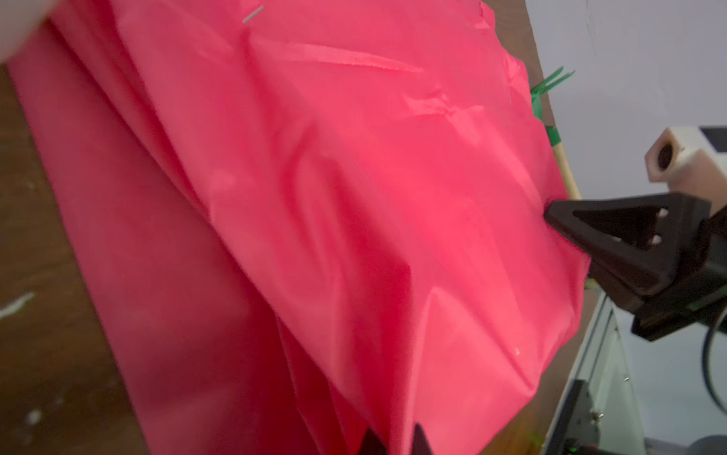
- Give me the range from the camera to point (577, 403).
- 11 inches.
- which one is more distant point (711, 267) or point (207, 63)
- Point (711, 267).
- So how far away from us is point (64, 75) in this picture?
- 4 inches.
